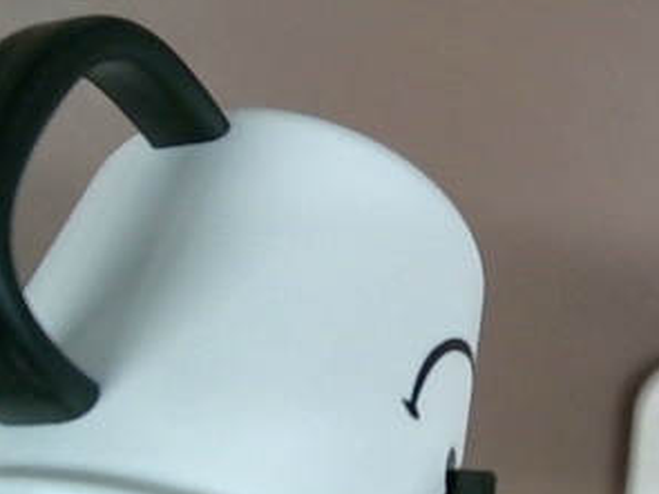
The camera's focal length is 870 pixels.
> Say the depth of the point at (633, 162).
around 44.2 centimetres
> What's the depth of the point at (311, 164) in this frame?
around 15.5 centimetres
> How far away does the cup located at (246, 349) sit from the point where this was shot?
around 13.0 centimetres
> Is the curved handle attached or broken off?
The handle is attached at both ends.
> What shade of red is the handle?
Black
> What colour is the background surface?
Brown
